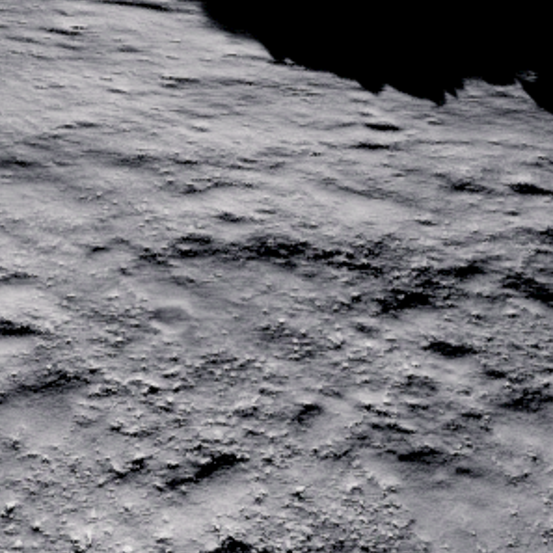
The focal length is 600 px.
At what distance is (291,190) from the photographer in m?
11.1

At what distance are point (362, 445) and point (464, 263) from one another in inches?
169

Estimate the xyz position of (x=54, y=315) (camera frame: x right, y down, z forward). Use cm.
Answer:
(-297, 53, 777)

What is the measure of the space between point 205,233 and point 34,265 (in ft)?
8.81

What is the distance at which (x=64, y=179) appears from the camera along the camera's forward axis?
10.3m

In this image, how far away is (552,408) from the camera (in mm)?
7643

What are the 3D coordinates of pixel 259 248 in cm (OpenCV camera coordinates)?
(-29, -43, 953)

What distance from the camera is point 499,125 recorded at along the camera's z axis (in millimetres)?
14095

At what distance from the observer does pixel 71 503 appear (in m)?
5.73

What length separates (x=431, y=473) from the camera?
21.9 ft

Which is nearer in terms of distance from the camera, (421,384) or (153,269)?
(421,384)

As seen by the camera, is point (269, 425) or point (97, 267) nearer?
point (269, 425)

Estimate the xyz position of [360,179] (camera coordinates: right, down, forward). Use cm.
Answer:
(158, -185, 1171)

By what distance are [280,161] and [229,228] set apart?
104 inches

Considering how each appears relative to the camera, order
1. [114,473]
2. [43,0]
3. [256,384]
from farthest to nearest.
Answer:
[43,0] → [256,384] → [114,473]

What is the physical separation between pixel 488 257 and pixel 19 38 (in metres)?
12.7

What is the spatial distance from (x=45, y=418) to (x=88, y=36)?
41.6 ft

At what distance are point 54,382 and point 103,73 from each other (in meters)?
9.62

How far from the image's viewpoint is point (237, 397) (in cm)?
718

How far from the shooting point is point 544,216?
1127 centimetres

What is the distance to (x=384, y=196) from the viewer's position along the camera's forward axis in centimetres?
1133

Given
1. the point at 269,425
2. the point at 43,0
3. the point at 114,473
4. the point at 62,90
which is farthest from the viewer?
the point at 43,0

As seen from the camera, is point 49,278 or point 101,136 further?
point 101,136
